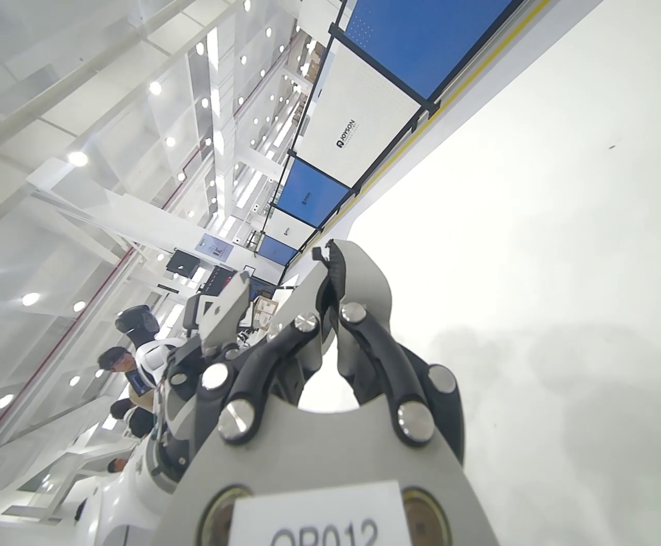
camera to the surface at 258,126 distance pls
5.323 meters
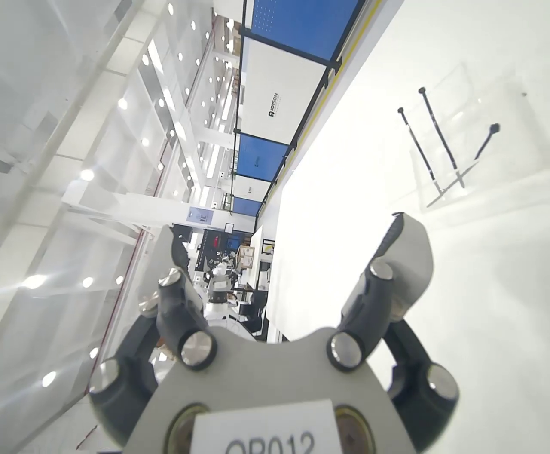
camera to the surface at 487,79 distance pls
0.175 meters
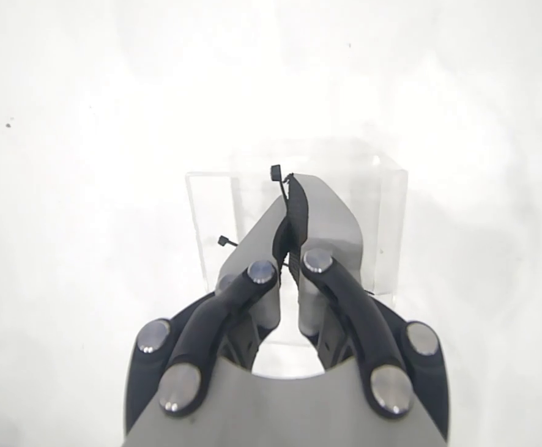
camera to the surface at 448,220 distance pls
0.137 meters
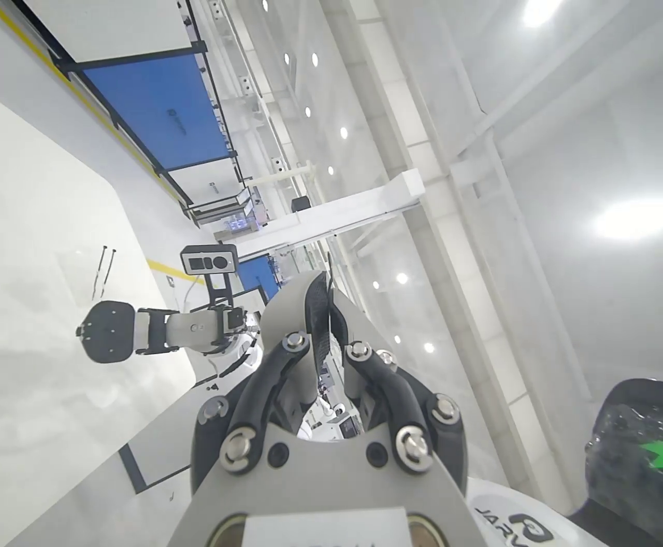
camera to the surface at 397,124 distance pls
2.822 meters
